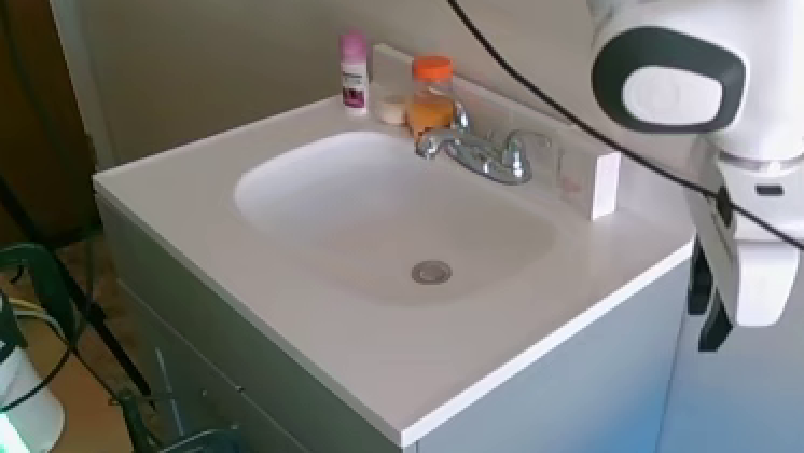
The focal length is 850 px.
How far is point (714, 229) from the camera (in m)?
0.707
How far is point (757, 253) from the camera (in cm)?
62.8
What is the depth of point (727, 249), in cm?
67.5
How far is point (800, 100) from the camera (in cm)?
60.2
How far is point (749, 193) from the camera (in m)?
0.625
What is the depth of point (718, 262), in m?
0.696
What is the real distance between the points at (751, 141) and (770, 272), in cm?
9.9
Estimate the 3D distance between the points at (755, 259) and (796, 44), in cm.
15.6
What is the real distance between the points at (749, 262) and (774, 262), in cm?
2.0
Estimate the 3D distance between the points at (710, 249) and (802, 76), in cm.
17.7
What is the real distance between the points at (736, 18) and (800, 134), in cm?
11.0
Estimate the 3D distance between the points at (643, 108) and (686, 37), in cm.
5.7
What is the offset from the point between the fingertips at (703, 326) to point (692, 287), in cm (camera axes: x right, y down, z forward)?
-1.1, -3.7, -0.3
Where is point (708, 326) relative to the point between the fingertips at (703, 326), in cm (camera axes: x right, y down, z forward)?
-0.7, -0.3, -4.9
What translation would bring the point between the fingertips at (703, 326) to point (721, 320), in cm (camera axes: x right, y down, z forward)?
0.3, -0.9, -5.5
